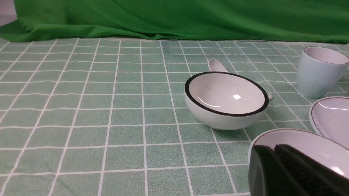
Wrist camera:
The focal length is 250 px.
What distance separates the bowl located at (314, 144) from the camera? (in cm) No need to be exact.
Somewhere near 30 centimetres.
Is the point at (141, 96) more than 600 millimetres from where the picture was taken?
no
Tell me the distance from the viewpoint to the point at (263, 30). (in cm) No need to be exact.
Approximately 65 centimetres.
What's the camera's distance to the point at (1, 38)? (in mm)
Depth: 551 millimetres.
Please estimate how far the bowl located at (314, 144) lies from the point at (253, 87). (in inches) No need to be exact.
The distance is about 4 inches.
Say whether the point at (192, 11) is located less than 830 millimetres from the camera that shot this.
yes
